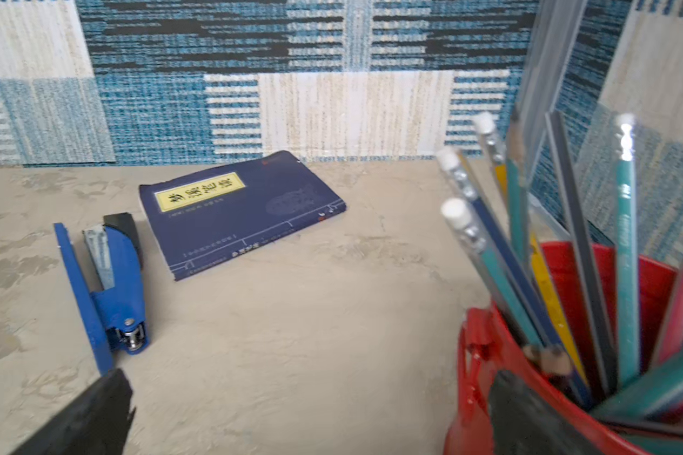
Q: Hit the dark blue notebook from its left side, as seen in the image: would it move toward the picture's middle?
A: yes
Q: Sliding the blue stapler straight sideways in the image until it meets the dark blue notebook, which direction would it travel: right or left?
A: right
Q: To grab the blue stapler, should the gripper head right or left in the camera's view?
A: left
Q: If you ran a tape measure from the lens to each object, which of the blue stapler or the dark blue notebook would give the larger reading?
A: the dark blue notebook
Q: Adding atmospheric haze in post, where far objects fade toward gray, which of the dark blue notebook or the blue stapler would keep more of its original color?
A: the blue stapler
